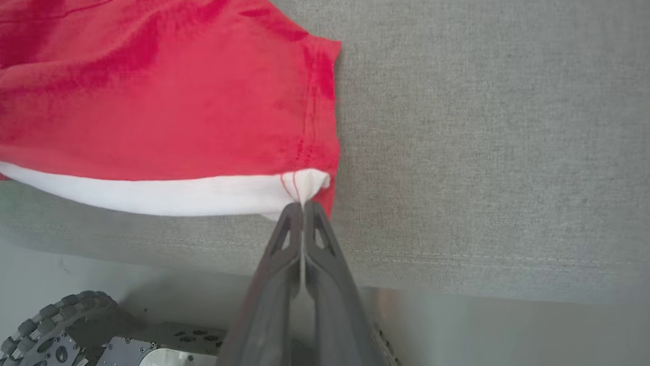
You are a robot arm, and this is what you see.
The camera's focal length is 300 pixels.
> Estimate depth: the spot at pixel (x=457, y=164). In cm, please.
19.0cm
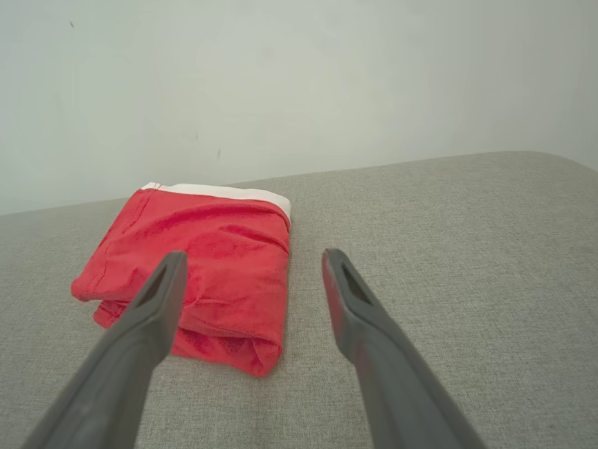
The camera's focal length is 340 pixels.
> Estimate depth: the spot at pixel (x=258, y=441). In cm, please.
17.0cm
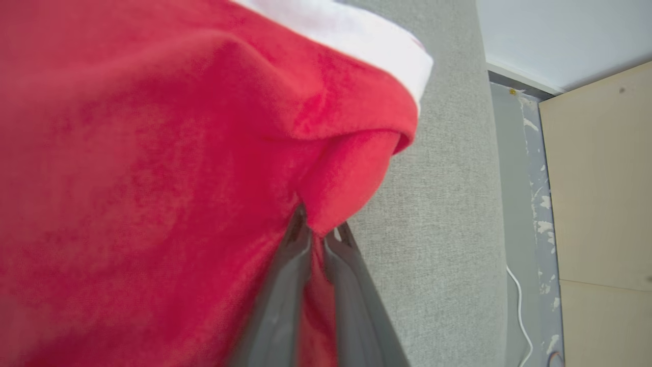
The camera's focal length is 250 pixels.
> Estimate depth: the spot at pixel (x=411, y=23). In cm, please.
16.6cm
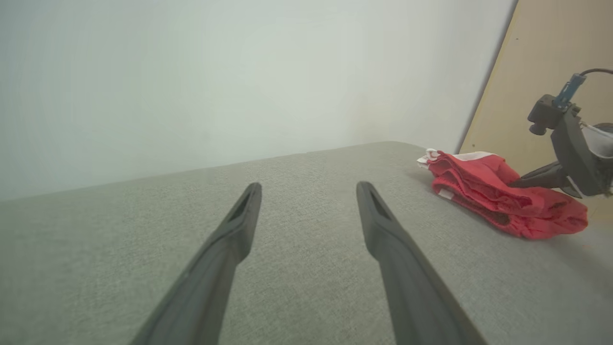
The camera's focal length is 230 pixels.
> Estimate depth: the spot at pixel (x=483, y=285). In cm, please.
19.4cm
